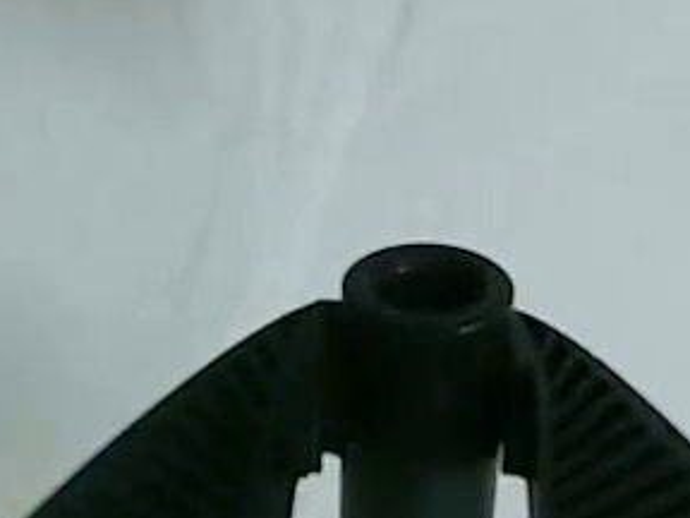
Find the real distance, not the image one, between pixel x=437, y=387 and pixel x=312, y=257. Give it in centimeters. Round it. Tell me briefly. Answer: Measured point to point, pixel x=437, y=387 and pixel x=312, y=257 are 9 centimeters apart.
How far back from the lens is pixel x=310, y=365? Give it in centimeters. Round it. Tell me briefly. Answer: The range from the camera to pixel x=310, y=365 is 13 centimeters.
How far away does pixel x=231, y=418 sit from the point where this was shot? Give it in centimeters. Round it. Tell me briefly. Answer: From where the picture was taken, pixel x=231, y=418 is about 12 centimeters away.
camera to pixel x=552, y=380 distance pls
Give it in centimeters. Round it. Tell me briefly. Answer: The z-distance from the camera to pixel x=552, y=380 is 12 centimeters.
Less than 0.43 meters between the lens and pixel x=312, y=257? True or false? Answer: true
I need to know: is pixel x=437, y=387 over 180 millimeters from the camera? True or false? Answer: false
